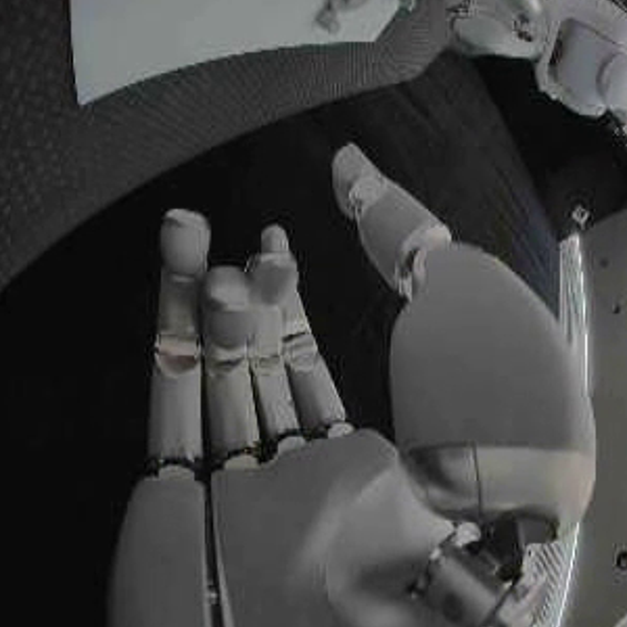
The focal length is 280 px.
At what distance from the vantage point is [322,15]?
21.4 cm

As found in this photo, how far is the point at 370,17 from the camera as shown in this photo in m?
0.274

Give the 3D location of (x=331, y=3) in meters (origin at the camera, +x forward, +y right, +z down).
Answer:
(0.202, 0.009, -0.238)

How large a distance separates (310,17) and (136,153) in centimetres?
19.9

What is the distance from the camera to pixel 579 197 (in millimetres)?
2309

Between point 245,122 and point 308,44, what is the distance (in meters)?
0.109

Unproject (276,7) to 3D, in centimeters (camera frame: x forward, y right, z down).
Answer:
(17.9, -3.9, -20.4)

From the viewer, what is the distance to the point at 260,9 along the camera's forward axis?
17.1cm

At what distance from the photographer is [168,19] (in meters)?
0.128

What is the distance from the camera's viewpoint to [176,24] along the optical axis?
0.135 metres

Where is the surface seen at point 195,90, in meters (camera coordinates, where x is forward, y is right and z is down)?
(0.210, -0.113, -0.156)

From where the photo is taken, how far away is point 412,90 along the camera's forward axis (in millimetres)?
1345

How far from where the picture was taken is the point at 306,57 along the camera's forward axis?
0.281 meters

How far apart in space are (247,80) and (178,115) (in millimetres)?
81

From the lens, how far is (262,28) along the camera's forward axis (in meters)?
0.192
